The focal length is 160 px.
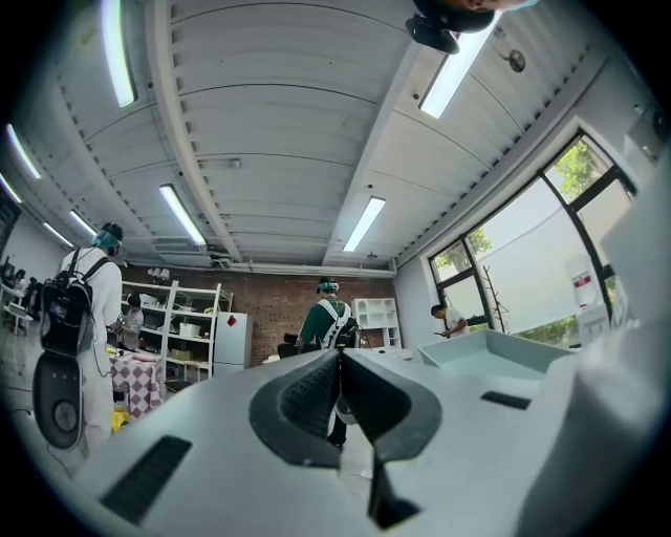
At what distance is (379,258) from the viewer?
389.4 cm

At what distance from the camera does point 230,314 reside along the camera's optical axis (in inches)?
92.70

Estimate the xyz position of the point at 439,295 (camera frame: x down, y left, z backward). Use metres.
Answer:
(0.529, -2.132, -2.950)

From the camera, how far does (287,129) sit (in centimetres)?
121.6

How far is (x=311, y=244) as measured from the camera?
2.88 m

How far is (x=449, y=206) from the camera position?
222.7cm

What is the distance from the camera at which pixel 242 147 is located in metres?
1.29

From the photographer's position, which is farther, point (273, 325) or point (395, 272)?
point (395, 272)

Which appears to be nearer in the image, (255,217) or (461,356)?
(461,356)

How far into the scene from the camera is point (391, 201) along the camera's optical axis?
2.20 m

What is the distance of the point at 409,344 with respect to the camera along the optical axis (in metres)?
3.30

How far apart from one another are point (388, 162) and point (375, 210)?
1.996ft

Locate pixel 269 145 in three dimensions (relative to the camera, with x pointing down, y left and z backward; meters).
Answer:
(-1.324, 0.717, -1.341)

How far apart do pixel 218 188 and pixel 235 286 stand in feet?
7.06

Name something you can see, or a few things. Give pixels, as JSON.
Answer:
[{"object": "pan", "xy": [503, 351]}]

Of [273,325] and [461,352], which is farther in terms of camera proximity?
[273,325]

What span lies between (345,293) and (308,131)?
3.10 m

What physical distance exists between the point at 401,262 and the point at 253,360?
12.819 feet
